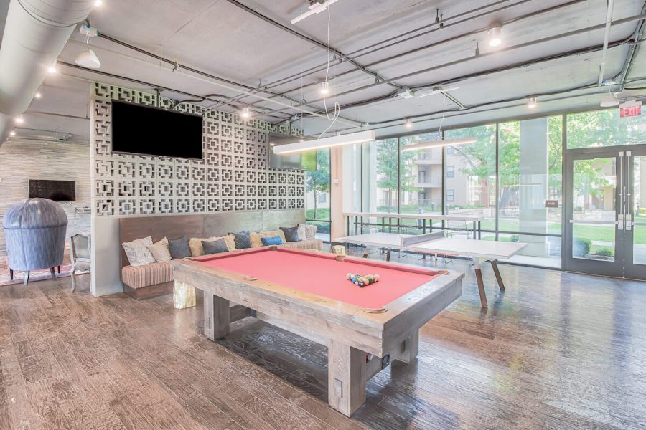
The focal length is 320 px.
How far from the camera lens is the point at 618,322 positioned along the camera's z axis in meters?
3.84

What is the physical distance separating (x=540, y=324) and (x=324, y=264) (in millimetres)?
2702

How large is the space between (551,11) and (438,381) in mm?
3636

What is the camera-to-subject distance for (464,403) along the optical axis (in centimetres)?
239

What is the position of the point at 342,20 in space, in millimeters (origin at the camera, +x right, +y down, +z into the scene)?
(201, -1989, 3295)

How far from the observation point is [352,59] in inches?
166

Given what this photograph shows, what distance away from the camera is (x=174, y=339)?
3.49m

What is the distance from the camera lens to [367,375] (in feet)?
8.15

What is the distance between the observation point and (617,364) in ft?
9.54

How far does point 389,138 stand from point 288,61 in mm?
5493

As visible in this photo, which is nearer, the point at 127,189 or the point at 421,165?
the point at 127,189

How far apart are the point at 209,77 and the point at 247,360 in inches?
154

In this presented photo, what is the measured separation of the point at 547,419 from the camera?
2.20 metres

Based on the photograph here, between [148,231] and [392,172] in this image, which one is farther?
[392,172]

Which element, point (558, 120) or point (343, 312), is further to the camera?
point (558, 120)

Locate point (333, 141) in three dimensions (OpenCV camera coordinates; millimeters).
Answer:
(118, -835, 3664)

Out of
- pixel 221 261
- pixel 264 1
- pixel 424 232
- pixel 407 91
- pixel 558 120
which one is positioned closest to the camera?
pixel 264 1

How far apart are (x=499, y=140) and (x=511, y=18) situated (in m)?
4.48

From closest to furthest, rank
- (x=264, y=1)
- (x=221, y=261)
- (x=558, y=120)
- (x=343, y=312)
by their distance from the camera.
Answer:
(x=343, y=312) → (x=264, y=1) → (x=221, y=261) → (x=558, y=120)

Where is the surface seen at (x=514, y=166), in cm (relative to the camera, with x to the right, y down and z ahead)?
(419, -106, 708)

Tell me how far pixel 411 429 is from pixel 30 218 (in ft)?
22.3

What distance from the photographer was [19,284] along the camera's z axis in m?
5.73

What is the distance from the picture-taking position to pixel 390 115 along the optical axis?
7.03 m
